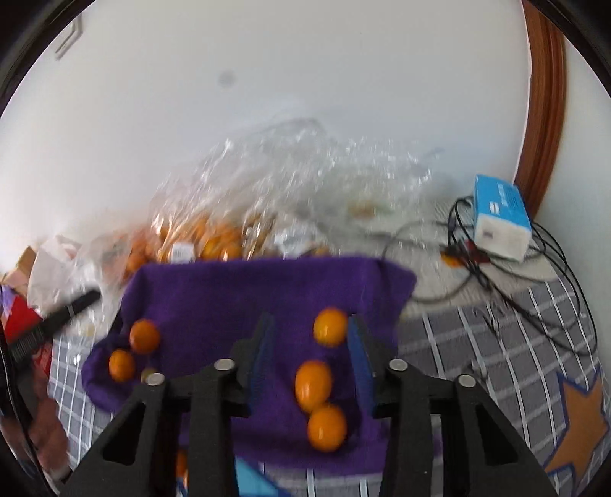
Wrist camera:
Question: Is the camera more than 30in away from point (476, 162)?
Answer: No.

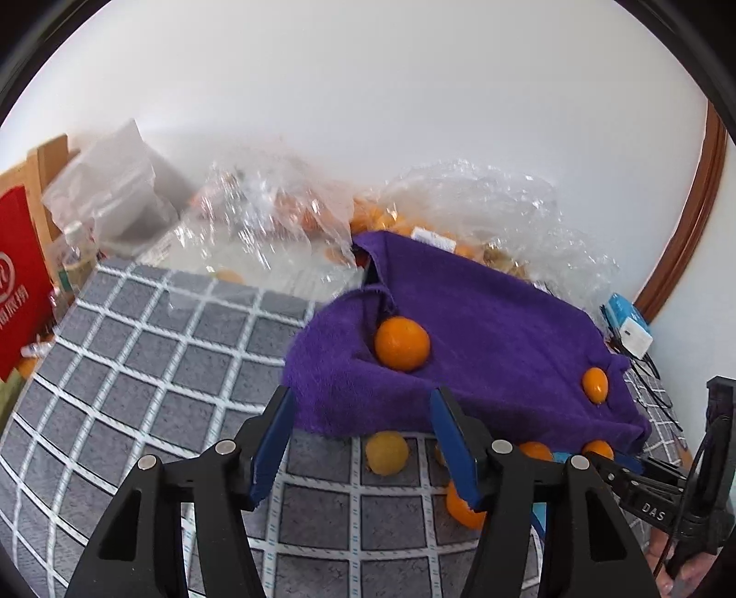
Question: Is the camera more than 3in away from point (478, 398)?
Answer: Yes.

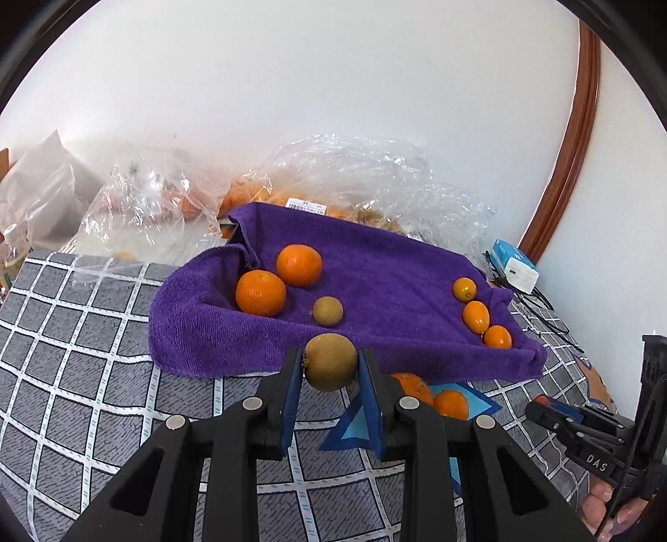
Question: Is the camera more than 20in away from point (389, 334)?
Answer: No.

